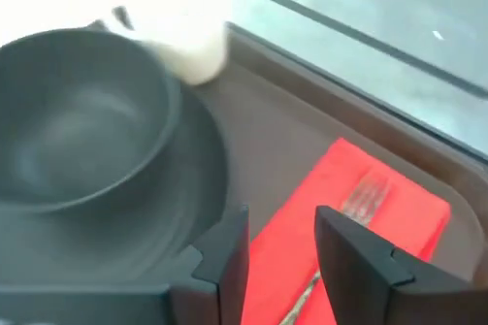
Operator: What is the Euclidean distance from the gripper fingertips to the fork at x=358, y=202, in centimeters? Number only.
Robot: 17.9
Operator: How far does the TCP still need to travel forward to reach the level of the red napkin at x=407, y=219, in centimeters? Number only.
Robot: 13.6
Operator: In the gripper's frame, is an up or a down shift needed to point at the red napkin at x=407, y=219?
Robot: down
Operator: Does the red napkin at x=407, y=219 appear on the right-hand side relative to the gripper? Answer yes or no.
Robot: Yes.
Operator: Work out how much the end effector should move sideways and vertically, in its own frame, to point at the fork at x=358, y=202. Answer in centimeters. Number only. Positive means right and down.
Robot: [8.2, 6.1]
